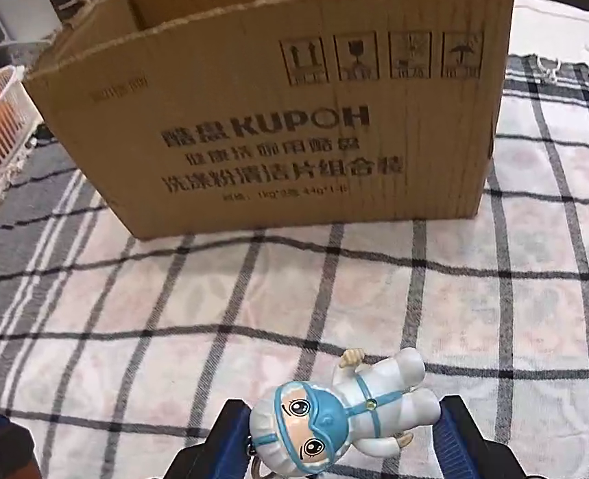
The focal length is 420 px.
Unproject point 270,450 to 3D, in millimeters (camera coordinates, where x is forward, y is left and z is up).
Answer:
(98, 7, -53)

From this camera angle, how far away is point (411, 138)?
0.195m

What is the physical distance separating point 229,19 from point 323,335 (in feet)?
0.527

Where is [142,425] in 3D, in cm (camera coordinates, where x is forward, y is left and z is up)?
(21.1, 8.9, -10.1)

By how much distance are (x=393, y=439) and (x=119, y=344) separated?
0.198 meters

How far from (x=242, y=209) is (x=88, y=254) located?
0.452 feet

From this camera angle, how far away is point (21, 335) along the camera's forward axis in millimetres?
271

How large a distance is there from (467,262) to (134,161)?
0.197 m

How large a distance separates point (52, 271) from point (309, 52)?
10.30 inches

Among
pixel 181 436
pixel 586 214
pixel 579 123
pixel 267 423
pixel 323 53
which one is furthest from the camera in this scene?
pixel 579 123

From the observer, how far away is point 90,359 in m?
0.244

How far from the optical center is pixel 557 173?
0.833 feet

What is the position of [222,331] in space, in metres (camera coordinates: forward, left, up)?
(0.236, 0.042, -0.052)

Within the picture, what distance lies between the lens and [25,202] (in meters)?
0.372

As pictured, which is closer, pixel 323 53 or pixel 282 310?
pixel 323 53

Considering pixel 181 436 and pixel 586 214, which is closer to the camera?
pixel 181 436

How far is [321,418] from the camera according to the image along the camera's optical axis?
9.8cm

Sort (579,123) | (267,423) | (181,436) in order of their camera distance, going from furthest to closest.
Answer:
(579,123), (181,436), (267,423)

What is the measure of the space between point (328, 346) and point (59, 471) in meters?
0.186

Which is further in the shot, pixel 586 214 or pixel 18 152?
pixel 18 152

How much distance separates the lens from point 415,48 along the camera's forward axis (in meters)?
0.154

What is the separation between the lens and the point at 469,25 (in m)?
0.140

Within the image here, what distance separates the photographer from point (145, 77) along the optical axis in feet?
0.574
